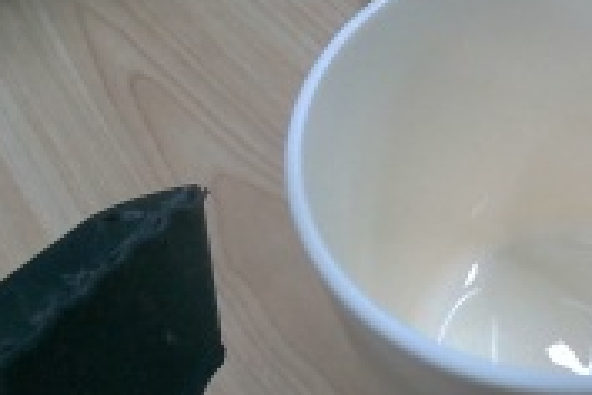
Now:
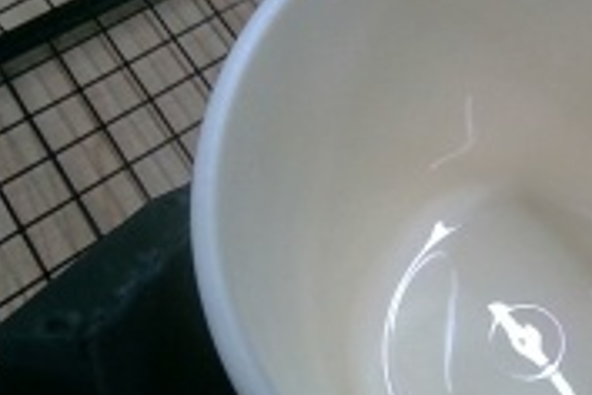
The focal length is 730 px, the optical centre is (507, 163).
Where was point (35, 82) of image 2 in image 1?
out of view
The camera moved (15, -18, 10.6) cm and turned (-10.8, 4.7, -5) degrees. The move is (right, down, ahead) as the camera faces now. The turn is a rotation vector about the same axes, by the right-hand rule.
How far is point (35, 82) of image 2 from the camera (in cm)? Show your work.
Same point in image 1: out of view, so can't triangulate
Depth by eye ~ 18.6 cm
